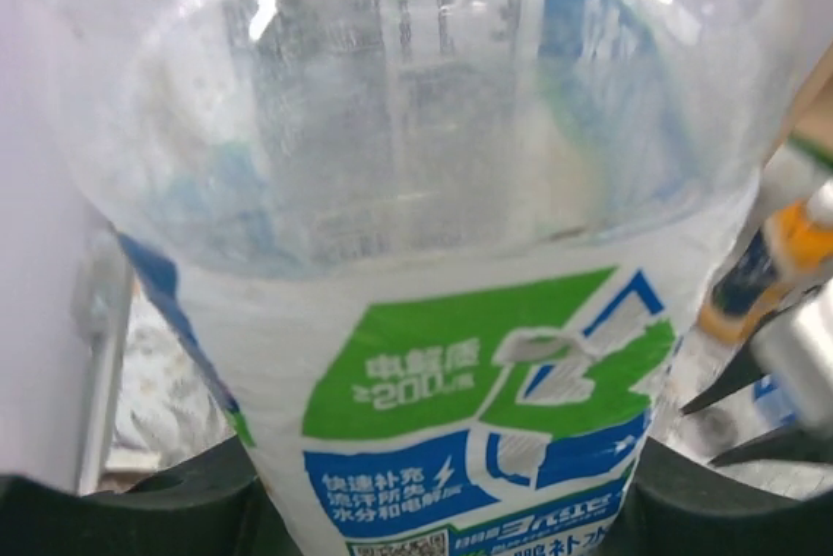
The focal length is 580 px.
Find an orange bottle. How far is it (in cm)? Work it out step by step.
Pixel: (804, 233)
Edges: (756, 232), (797, 278)
Size in pixels = √((797 - 756)² + (278 - 232)²) = 62 px
Real size ≈ 5.4 cm
Distance = focal length × real size / size in pixels = 580 × 5.4 / 62 = 50.5 cm
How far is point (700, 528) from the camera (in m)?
0.054
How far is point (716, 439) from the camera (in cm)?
56.6
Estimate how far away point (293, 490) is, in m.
0.064
